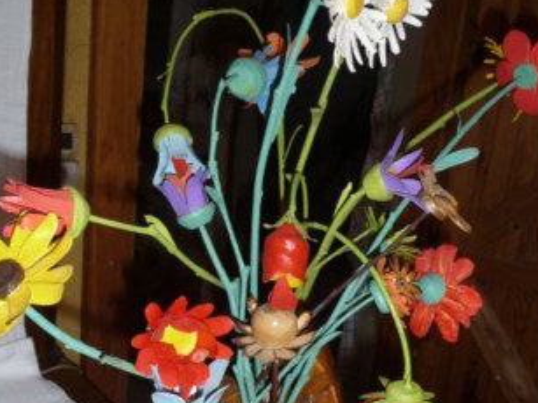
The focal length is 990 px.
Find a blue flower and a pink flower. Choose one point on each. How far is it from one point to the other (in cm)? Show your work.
Blue flower: at (183, 176), depth ≈ 88.3 cm
Pink flower: at (444, 293), depth ≈ 90.8 cm
Offset across the image ≈ 26.1 cm
Depth offset = 90.8 - 88.3 = 2.5 cm
Distance = √(offset across the image² + depth offset²) = √(26.1² + 2.5²) = 26.2 cm
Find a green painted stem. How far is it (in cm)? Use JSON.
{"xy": [270, 135], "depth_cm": 87.7}
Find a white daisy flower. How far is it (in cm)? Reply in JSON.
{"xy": [354, 4], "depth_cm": 81.3}
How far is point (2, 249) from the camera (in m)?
0.779
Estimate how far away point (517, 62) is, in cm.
90.9
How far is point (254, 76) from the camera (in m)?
0.872
